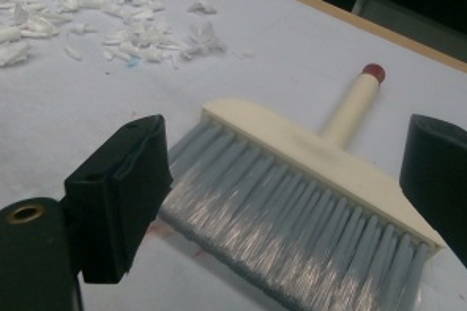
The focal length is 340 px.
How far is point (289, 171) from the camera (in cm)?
20.4
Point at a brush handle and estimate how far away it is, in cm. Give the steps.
Position in the image: (346, 120)
Edge pixels: (344, 98), (366, 110)
Apparent size = √((366 - 344)² + (110 - 98)²) = 25 px
Physical size ≈ 2.1 cm
Depth = focal length × physical size / apparent size = 340 × 2.1 / 25 = 28.6 cm
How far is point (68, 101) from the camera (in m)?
0.225
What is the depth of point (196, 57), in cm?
30.0
